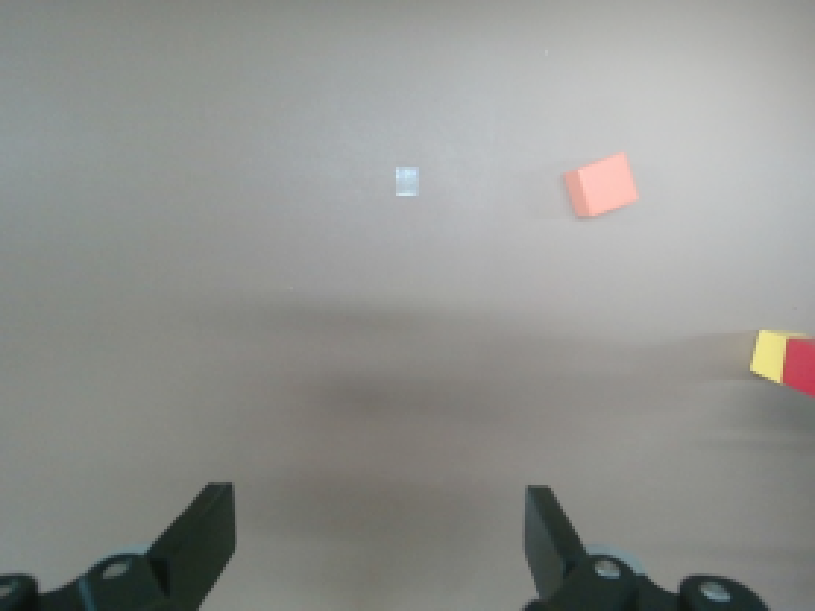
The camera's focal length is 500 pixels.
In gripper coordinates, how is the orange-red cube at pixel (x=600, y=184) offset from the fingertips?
About 195 mm right, 157 mm up and 333 mm forward.
